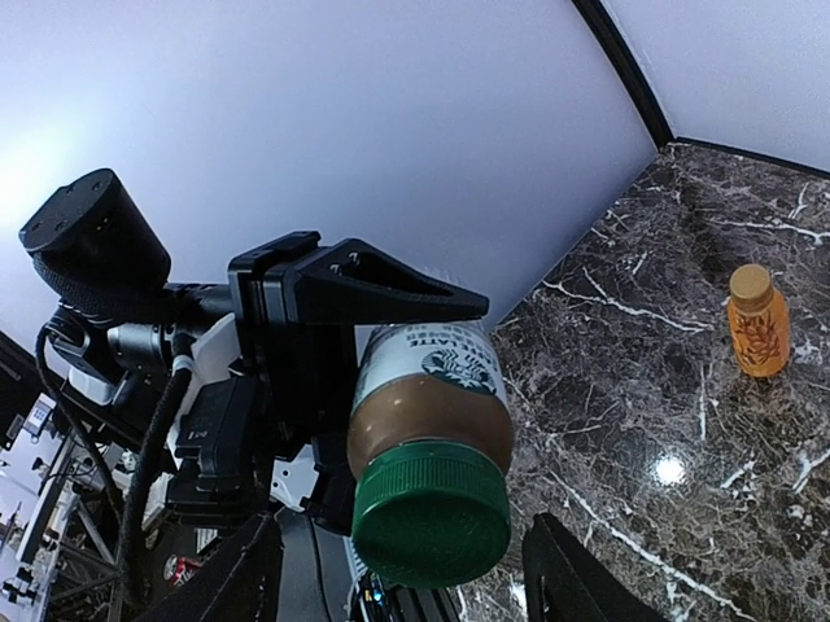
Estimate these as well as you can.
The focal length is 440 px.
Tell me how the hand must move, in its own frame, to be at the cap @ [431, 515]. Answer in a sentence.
My fingers reach the cap @ [431, 515] once I move 6 mm to the right, 5 mm up and 3 mm forward.
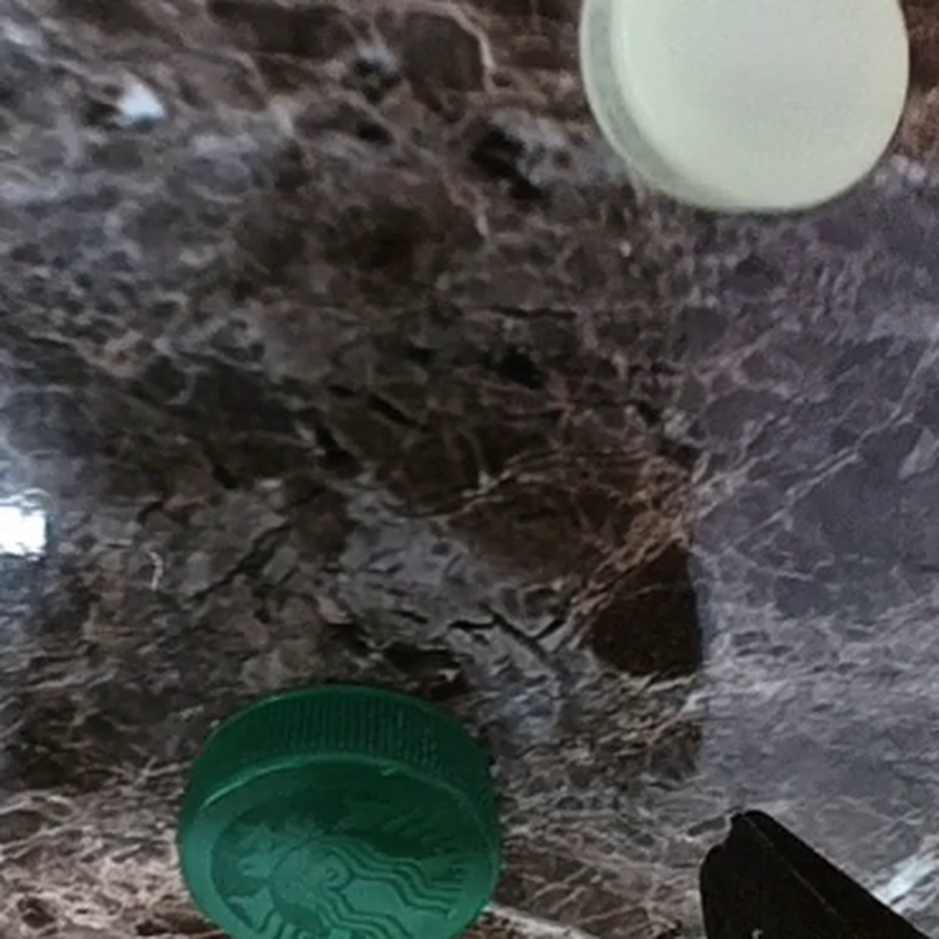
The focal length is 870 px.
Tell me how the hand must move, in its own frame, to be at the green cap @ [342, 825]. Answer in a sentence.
My fingers reach the green cap @ [342, 825] once I move 0 mm to the left, 8 mm up and 1 mm forward.
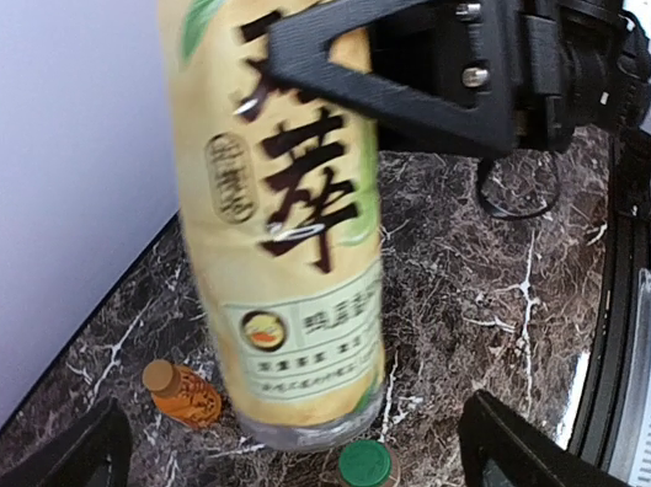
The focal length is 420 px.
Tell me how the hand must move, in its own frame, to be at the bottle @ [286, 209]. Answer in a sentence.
My fingers reach the bottle @ [286, 209] once I move 3 mm to the left, 38 mm up and 40 mm forward.
